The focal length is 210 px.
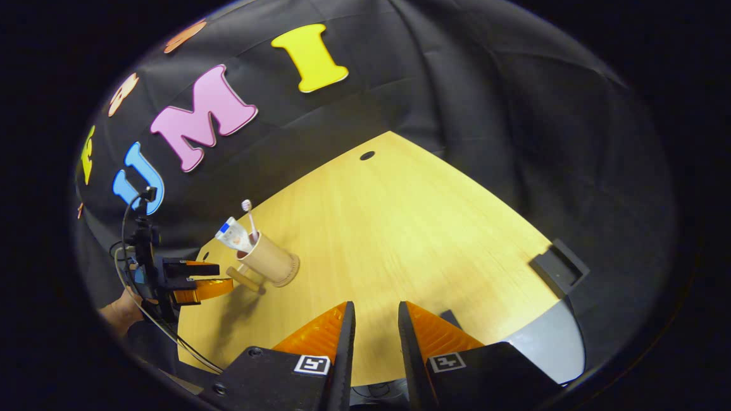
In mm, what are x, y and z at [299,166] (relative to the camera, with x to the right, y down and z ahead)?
(-238, -160, 693)

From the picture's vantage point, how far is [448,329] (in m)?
0.090

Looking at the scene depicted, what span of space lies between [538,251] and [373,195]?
0.342 m

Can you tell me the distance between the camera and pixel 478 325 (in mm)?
165

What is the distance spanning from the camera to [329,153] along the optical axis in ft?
2.264

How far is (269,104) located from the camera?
49.5cm

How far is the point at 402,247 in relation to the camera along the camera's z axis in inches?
12.10

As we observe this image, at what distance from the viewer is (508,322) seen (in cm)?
14.8

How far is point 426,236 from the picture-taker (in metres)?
0.301

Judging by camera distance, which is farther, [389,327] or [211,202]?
[211,202]

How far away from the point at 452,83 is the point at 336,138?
0.426 m

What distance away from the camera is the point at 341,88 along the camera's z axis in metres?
0.527

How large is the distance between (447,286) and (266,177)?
0.690 m

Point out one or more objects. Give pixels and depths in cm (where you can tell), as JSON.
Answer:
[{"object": "dark bracket", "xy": [559, 266]}, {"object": "cup", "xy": [271, 260], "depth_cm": 33.5}, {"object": "grey ledge", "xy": [551, 347]}]

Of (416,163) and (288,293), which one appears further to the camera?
(416,163)

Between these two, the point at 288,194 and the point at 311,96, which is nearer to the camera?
the point at 311,96

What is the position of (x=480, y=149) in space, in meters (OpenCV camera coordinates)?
(0.346, -0.200, 0.532)

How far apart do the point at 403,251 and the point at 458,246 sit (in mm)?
85
